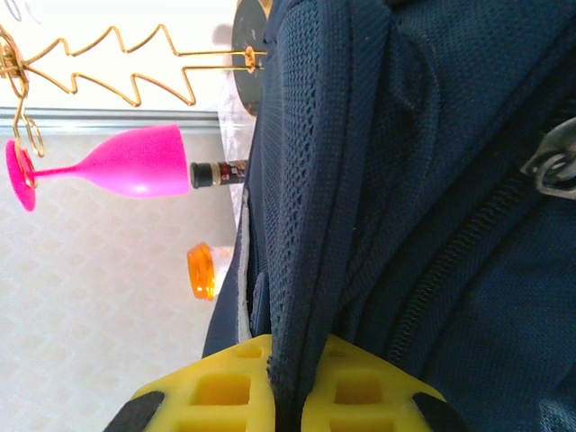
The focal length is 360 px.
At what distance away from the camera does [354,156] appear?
63mm

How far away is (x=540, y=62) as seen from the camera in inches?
3.03

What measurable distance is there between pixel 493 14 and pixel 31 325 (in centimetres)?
76.0

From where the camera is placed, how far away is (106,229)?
690 mm

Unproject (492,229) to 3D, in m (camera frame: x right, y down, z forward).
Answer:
(0.053, 0.003, 0.091)

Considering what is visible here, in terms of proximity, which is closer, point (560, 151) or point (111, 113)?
point (560, 151)

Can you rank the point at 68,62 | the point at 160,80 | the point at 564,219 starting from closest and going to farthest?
the point at 564,219 → the point at 68,62 → the point at 160,80

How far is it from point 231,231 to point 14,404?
0.476 metres

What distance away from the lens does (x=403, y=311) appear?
0.096 meters

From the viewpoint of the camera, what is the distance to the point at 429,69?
0.249 feet

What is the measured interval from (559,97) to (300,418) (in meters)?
0.088

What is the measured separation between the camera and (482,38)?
76 mm

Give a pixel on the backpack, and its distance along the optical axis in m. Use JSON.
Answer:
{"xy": [432, 135], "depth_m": 0.075}

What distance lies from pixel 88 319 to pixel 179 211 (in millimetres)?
265

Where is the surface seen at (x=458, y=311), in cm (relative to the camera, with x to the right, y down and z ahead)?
(4.7, 2.6, 9.7)

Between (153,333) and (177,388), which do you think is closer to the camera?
(177,388)

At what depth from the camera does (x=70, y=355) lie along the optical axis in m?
0.623

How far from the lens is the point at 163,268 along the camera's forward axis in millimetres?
718
